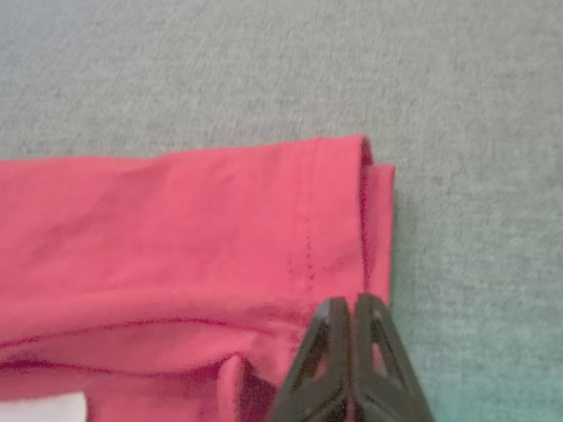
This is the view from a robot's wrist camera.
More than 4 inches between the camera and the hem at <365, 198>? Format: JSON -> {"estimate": true}
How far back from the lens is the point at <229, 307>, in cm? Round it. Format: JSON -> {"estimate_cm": 11}
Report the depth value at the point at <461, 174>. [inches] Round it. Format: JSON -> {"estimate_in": 6}
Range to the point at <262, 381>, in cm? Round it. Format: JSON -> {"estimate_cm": 11}
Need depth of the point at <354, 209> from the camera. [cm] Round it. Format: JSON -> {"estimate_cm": 12}
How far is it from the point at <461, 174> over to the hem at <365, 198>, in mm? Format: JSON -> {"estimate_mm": 31}
